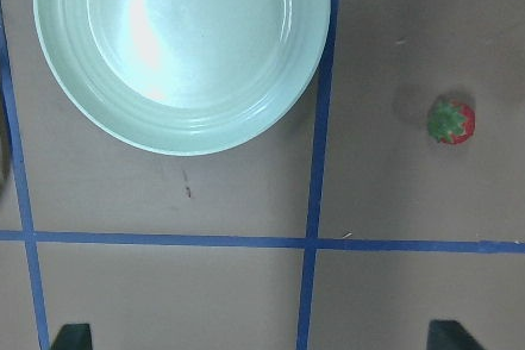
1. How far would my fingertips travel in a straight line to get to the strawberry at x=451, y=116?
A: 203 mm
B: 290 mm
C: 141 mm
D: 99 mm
B
